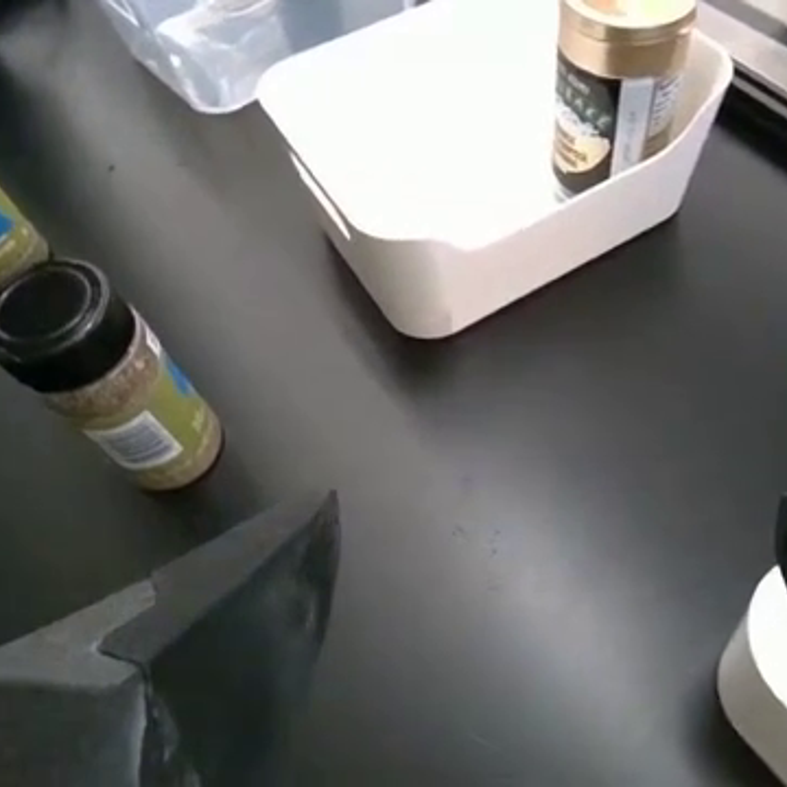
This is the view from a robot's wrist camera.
1. If the dark-topped jar near <66, 337> had been mistakenly moved to exactly where the yellow-topped spice jar near <621, 57> is, which way would it need to go back in the image, right or left?
left
2. If the image were flipped left-to-right, on which side of the dark-topped jar near <66, 337> would the yellow-topped spice jar near <621, 57> be, right or left?
left
3. If you crop this photo a little at a time from the top edge, which of the yellow-topped spice jar near <621, 57> or the dark-topped jar near <66, 337> gets cut off first?
the yellow-topped spice jar
